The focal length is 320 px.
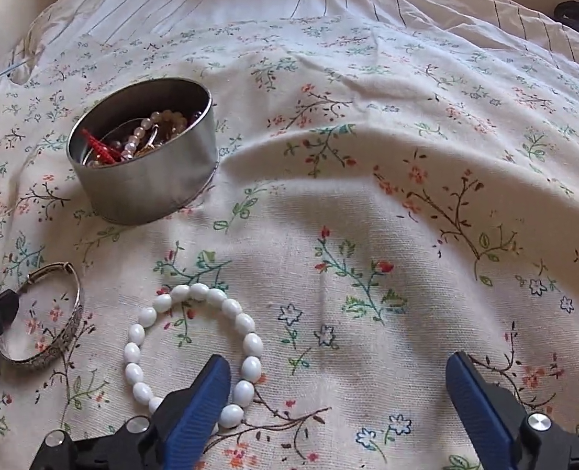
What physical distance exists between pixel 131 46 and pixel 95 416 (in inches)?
21.44

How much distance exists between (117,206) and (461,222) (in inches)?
7.56

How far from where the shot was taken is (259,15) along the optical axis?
0.470 m

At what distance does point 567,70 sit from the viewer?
331 millimetres

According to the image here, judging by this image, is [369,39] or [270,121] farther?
[369,39]

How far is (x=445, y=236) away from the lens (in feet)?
0.470

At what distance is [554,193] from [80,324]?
24.7 centimetres

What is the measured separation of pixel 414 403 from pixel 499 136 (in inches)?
7.30

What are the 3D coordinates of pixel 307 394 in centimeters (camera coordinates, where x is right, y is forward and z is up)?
(0.6, 11.1, -6.0)

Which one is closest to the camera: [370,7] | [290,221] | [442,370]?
[442,370]

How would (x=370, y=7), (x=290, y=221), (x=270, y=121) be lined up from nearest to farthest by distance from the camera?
1. (x=290, y=221)
2. (x=270, y=121)
3. (x=370, y=7)

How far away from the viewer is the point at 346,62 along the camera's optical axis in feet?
0.860

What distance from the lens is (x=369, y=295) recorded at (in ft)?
0.420

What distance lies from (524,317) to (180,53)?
0.433 m

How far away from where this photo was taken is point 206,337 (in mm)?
129

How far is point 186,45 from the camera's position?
36.7 centimetres

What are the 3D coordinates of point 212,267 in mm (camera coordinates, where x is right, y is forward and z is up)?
(-36, 147, -14)

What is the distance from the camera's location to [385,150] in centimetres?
16.0

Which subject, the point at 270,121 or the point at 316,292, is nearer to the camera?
the point at 316,292

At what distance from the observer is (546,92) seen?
22.8cm

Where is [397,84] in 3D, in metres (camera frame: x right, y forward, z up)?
(0.074, 0.209, 0.113)

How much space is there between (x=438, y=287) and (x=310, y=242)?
0.061 m

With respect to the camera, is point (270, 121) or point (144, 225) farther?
point (270, 121)
